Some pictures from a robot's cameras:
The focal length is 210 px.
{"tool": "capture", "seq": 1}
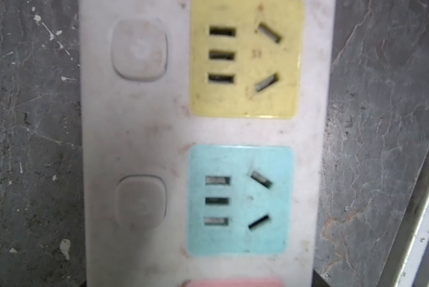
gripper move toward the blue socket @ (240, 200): Right by 1 cm; up by 5 cm; back by 1 cm.
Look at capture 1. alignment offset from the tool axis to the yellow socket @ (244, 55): Right by 1 cm; up by 9 cm.
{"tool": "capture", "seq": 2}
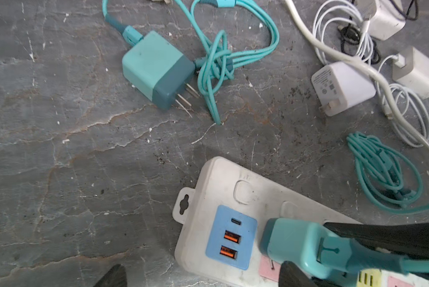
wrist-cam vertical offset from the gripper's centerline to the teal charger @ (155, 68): Up by 7 cm.
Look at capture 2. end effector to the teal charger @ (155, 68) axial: 11 cm.
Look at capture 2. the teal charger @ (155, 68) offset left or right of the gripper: Left by 4 cm.
